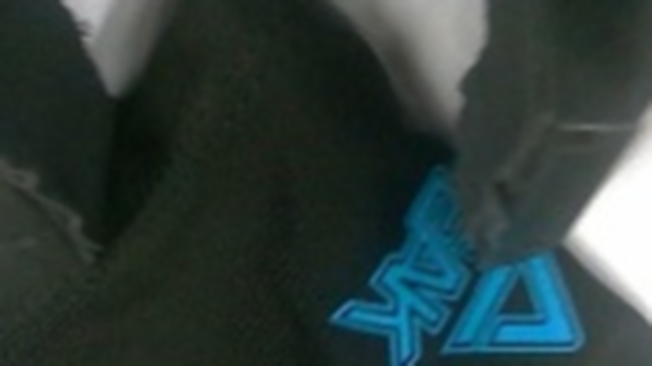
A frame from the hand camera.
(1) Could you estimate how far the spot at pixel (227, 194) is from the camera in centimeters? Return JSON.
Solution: {"value_cm": 9.6}
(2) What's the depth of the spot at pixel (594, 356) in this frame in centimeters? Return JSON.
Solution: {"value_cm": 9.9}
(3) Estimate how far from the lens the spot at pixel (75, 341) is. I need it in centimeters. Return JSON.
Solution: {"value_cm": 10.1}
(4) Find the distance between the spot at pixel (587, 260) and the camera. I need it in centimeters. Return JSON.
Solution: {"value_cm": 9.7}
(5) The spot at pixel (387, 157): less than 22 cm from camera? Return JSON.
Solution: {"value": true}
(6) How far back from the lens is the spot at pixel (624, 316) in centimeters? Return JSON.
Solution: {"value_cm": 9.8}
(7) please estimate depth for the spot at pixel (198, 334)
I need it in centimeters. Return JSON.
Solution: {"value_cm": 10.1}
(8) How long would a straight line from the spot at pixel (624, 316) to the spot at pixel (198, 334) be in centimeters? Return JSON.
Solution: {"value_cm": 5.3}
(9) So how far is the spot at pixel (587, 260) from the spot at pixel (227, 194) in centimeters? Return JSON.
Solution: {"value_cm": 4.5}
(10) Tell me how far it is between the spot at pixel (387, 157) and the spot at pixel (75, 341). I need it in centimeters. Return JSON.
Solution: {"value_cm": 4.5}
